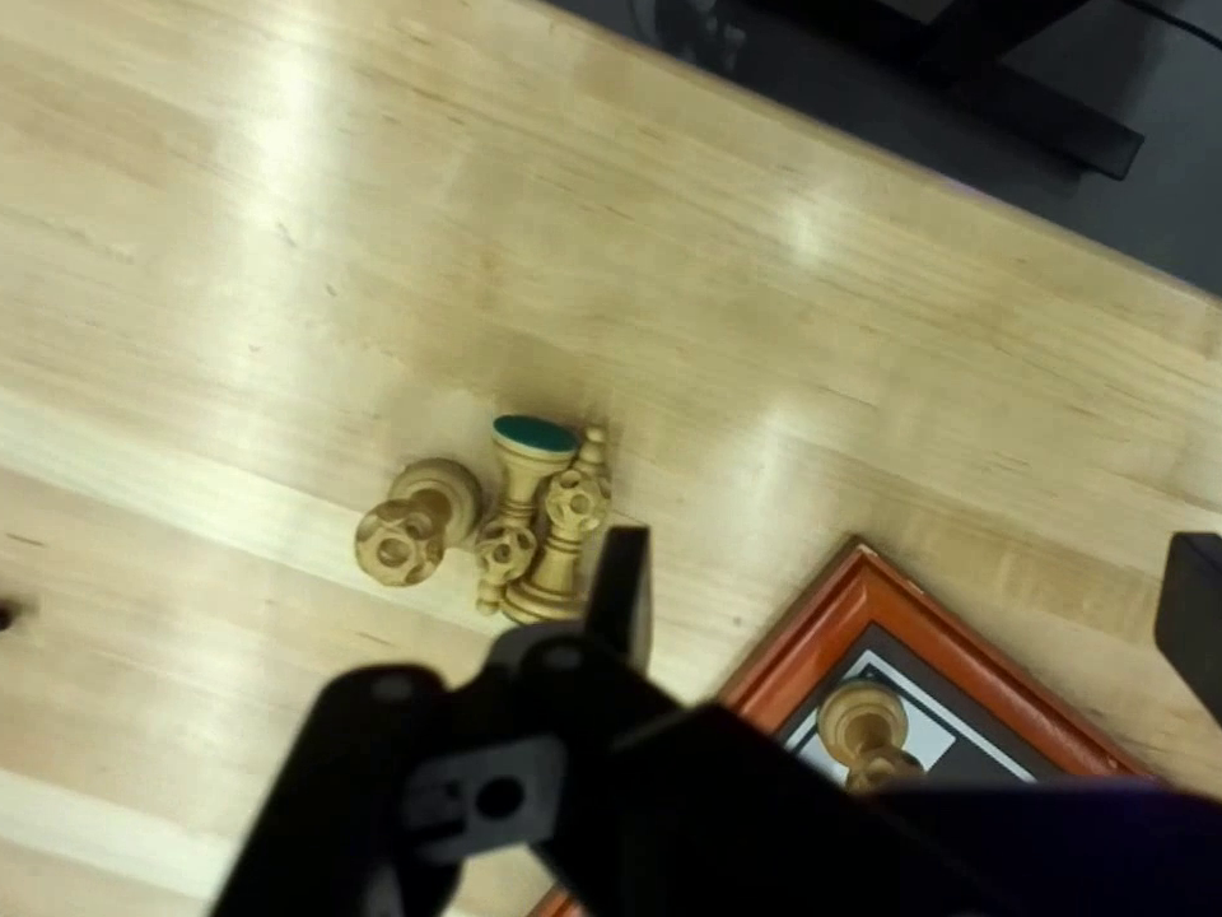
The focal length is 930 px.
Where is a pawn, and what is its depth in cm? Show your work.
Location: (858, 715)
Endpoints: (824, 748), (907, 721)
Span in pixels = sqrt((907 - 824)^2 + (748 - 721)^2) = 87 px
Physical span: about 2.9 cm
Distance = focal length * physical span / span in pixels = 930 * 2.9 / 87 = 31.0 cm
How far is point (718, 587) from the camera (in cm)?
33.0
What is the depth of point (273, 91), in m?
0.295
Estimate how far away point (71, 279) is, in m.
0.301
